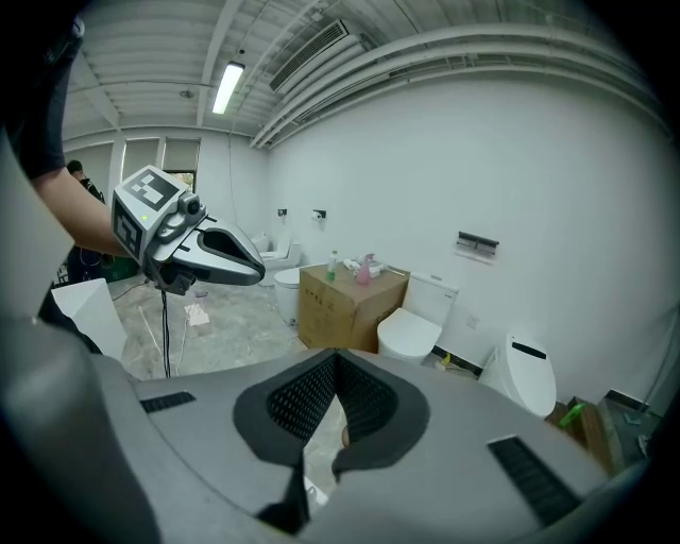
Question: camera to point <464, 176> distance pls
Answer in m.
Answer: That's 0.950 meters.

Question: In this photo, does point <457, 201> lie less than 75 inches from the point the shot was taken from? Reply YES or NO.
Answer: YES

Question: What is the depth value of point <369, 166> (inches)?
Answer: I'd say 60.1 inches.

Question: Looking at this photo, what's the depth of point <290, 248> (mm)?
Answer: It's 2281 millimeters away.

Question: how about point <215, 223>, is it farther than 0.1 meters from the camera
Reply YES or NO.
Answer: YES

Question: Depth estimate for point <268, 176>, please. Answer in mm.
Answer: Depth: 3330 millimeters.

